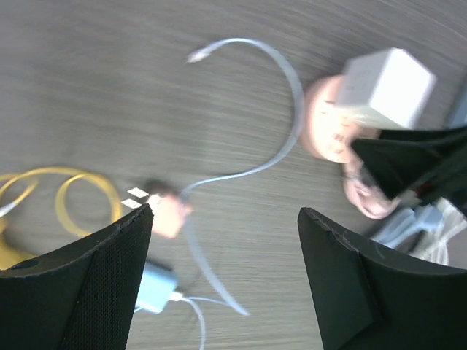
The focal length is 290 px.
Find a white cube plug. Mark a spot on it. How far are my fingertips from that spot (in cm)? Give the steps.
Where the fingertips would meet: pixel (227, 211), depth ≈ 14.9 cm
White cube plug: pixel (387, 87), depth ≈ 26.5 cm
Ahead = object depth - fingertip depth = 26.5 - 14.9 = 11.6 cm
Right of the fingertips ≈ 14.6 cm
Down from the fingertips ≈ -10.2 cm
Distance = √(ahead² + right² + down²) = √(11.6² + 14.6² + (-10.2)²) = 21.3 cm
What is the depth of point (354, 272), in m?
0.09
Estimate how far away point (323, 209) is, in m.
0.38
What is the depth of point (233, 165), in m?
0.32
